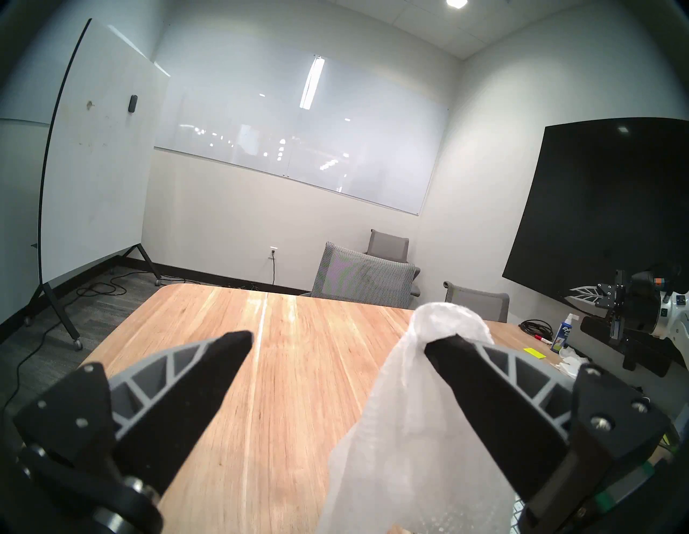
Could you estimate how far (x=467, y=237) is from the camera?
212.6cm

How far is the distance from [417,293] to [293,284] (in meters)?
1.318

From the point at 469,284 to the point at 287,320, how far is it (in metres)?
1.719

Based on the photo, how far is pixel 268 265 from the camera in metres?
2.742

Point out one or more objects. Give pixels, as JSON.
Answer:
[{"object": "disinfecting wipe", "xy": [402, 417]}]

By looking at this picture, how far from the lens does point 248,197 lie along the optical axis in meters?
2.521

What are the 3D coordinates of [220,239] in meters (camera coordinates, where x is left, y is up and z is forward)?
(1.229, 0.258, 2.571)

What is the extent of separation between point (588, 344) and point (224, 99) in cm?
322.3

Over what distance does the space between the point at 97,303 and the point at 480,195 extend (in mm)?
3119

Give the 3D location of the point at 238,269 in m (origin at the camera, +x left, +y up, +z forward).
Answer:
(1.086, -0.042, 2.689)

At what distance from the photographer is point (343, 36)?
2.281 meters

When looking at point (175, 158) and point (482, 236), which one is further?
point (175, 158)

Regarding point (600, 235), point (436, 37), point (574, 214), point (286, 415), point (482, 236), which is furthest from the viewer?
point (436, 37)

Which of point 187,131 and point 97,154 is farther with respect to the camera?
point 187,131

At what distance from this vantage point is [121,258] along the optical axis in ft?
7.689

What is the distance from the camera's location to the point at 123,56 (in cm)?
121.6

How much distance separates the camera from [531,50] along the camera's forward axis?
1594mm

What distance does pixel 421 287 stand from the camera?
265.9 cm
